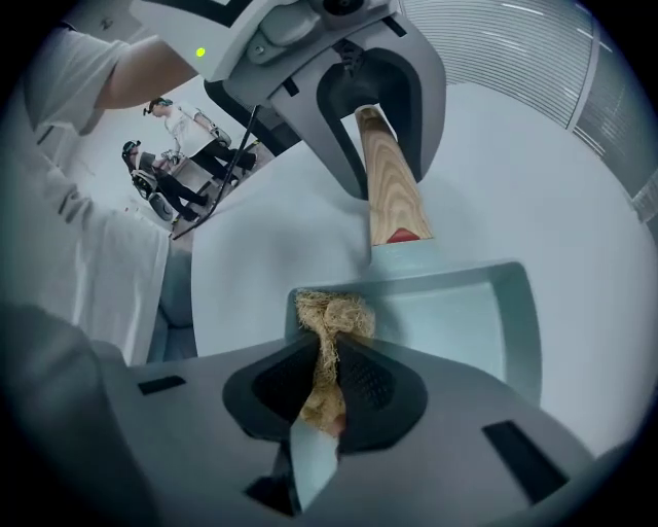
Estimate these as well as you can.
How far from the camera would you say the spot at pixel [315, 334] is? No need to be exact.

10 centimetres

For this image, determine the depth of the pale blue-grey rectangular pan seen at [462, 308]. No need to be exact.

9 centimetres

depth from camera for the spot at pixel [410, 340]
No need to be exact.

10 centimetres

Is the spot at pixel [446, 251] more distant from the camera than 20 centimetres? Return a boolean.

false

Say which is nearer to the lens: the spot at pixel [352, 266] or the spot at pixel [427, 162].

the spot at pixel [427, 162]

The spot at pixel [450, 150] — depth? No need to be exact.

14 centimetres

